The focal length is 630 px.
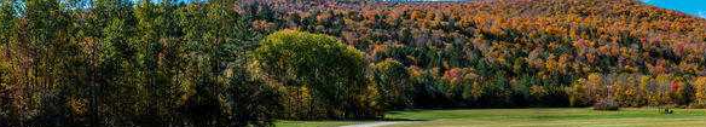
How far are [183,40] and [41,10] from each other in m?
9.98

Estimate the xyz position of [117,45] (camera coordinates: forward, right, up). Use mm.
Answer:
(39934, -15838, 1256)

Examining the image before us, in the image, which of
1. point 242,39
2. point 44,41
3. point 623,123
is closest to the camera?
point 44,41

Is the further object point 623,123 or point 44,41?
point 623,123

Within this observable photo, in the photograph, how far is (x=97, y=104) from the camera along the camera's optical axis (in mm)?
42330

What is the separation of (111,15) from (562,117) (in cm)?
5894

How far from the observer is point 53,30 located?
41.2 metres

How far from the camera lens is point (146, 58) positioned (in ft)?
138

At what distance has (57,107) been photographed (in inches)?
1610

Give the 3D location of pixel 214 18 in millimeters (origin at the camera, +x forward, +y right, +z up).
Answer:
(43142, -9886, 3176)

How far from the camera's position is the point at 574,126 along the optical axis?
52.6 m

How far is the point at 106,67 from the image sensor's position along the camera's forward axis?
43.4 m

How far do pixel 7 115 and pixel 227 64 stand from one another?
70.9 ft

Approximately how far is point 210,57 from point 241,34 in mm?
22419

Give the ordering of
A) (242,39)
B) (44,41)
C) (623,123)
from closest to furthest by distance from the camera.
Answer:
(44,41)
(623,123)
(242,39)

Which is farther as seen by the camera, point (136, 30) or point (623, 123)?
point (623, 123)

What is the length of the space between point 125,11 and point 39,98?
28.0 feet

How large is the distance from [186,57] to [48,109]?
10449 mm

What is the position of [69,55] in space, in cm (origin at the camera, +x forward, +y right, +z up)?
(4223, -2045, 66)

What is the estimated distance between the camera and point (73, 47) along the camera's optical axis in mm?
41913

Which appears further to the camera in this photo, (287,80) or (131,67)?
(287,80)

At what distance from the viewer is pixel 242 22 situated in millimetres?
63706

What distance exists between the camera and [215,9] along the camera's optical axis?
141 ft
